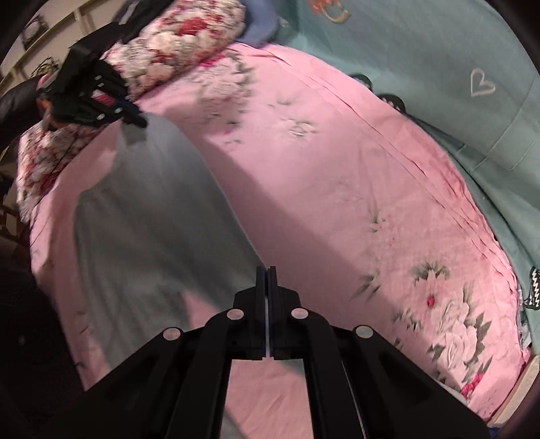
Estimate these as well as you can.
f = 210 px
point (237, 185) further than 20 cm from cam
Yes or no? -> yes
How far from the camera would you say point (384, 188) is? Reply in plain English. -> Its depth is about 25.2 cm.
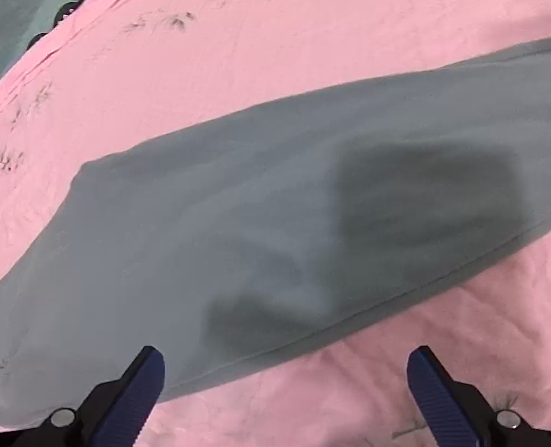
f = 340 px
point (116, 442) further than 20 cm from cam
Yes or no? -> no
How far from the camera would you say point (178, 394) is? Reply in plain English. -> Its depth is about 16.9 cm.
